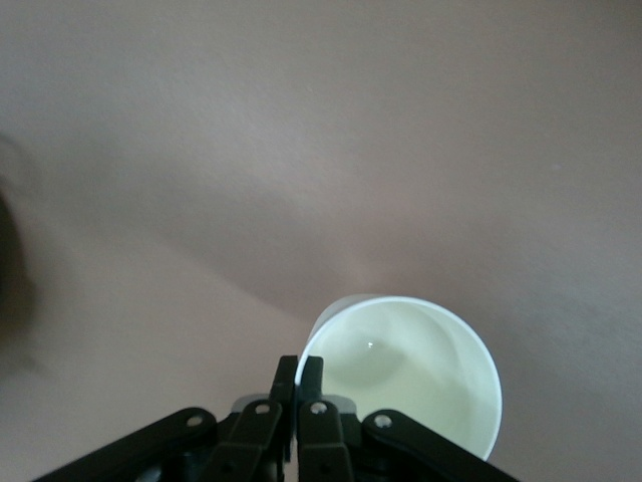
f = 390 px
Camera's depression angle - 81°
